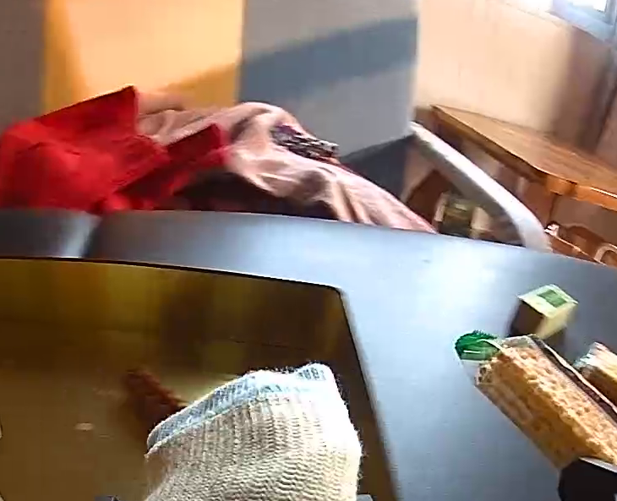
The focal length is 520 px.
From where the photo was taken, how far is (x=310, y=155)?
816mm

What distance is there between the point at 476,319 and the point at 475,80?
3.897 feet

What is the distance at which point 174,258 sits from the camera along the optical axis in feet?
1.431

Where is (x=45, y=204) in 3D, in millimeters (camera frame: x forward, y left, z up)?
(624, 341, 73)

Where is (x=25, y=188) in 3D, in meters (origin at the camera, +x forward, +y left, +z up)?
(0.641, 0.381, 0.102)

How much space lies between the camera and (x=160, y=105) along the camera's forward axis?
3.010 ft

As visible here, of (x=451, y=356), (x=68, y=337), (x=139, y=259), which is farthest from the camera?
(x=139, y=259)

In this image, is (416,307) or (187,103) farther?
(187,103)

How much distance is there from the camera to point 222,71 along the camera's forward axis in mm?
969

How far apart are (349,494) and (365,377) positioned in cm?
15.3

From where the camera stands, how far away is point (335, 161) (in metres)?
0.827

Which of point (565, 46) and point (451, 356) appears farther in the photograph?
point (565, 46)

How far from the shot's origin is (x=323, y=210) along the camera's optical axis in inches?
25.61

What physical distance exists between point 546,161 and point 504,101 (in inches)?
19.13

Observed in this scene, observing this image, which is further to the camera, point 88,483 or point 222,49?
point 222,49

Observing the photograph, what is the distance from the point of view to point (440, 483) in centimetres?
26.6

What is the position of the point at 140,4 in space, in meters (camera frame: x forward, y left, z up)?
(0.903, 0.300, 0.498)

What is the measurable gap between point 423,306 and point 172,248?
225 mm

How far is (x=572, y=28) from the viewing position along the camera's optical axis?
1.394 m

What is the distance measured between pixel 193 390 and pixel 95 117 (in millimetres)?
696

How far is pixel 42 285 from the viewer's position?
0.301 m

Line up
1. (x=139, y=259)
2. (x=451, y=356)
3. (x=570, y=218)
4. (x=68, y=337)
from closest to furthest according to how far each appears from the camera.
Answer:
(x=68, y=337), (x=451, y=356), (x=139, y=259), (x=570, y=218)

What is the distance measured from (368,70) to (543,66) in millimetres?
755
